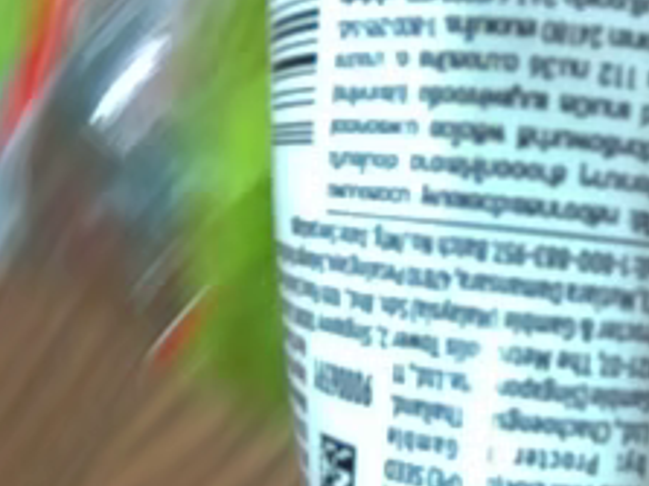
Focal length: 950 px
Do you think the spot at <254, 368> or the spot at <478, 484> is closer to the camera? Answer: the spot at <478, 484>
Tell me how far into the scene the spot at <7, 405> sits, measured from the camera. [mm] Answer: 273 millimetres
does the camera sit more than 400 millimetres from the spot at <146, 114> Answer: no
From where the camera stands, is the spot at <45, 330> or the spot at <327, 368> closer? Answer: the spot at <327, 368>
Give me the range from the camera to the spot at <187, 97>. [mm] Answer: 234 millimetres
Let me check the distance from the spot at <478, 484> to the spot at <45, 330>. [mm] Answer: 222 millimetres
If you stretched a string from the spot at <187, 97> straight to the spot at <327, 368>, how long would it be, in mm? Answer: 179 millimetres
